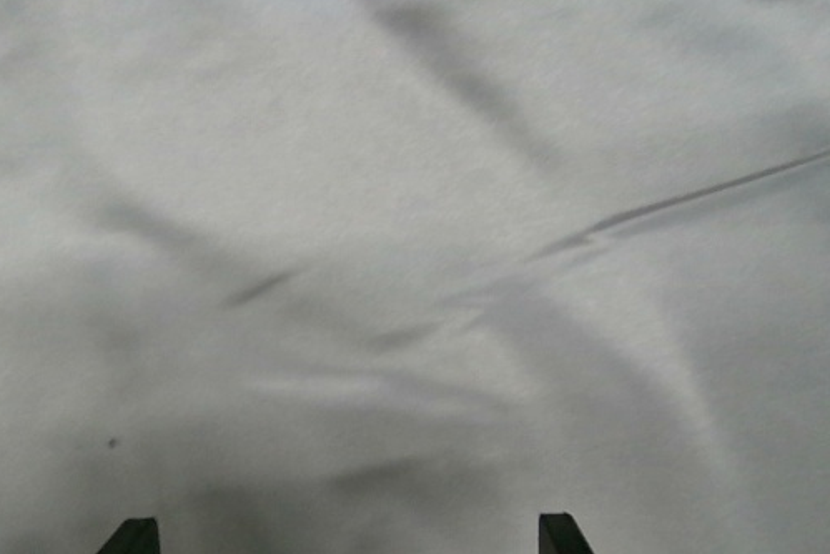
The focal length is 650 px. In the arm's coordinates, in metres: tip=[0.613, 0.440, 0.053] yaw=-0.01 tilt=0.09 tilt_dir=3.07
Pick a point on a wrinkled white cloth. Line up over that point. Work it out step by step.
Wrinkled white cloth: at (333, 230)
Spot straight below the gripper: (376, 448)
Offset right in the picture ≈ -0.013 m
Offset up in the picture ≈ 0.074 m
Picture right, in the arm's axes = (cos(yaw), sin(yaw)) = (cos(-0.01), sin(-0.01)) = (1.000, -0.010)
Picture up, in the arm's axes = (-sin(yaw), cos(yaw)) = (0.010, 1.000)
Move = offset right × picture right + offset up × picture up = -0.013 × (1.000, -0.010) + 0.074 × (0.010, 1.000) = (-0.012, 0.074) m
Target = tip + move = (0.613, 0.440) + (-0.012, 0.074) = (0.601, 0.514) m
Distance to move = √((-0.012)² + 0.074²) = 0.075 m
Lined up before moving (within 0.02 m)? 0.075 ≥ 0.02, so no
